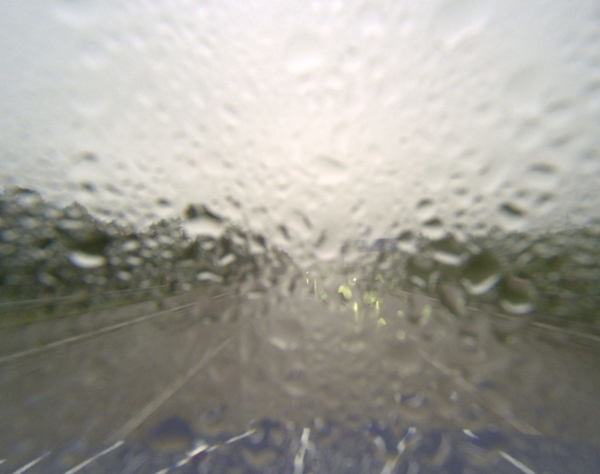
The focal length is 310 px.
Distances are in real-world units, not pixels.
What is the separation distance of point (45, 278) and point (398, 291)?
45682mm

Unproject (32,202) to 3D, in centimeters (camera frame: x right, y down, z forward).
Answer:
(-3411, -412, 4139)

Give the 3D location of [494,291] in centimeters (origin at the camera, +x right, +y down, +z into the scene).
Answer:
(710, 201, 1105)

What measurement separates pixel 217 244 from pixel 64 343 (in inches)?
1918

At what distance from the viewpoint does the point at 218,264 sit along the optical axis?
4048cm

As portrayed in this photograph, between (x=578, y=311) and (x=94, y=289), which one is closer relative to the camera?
(x=578, y=311)

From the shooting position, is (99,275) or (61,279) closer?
(61,279)

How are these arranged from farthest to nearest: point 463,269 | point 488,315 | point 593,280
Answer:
1. point 463,269
2. point 488,315
3. point 593,280

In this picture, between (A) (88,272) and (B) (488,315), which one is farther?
(A) (88,272)

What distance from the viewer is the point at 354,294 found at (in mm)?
23571

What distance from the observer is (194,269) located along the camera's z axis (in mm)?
33078

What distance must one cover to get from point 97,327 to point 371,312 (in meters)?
9.15

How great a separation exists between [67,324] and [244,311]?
19.8 feet

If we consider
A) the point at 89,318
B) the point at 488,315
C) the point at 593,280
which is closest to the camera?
the point at 593,280

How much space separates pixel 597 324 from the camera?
22.2 feet

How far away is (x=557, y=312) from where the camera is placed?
7.92 metres

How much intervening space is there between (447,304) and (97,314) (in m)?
14.7

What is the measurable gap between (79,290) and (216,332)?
1849 inches

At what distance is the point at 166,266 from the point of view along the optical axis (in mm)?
32989

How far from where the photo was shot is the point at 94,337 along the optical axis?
27.1ft

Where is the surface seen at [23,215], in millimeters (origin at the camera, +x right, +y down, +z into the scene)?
(-34545, -2359, 40325)

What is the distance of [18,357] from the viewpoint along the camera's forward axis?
6471mm

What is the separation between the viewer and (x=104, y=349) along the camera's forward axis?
22.0 feet
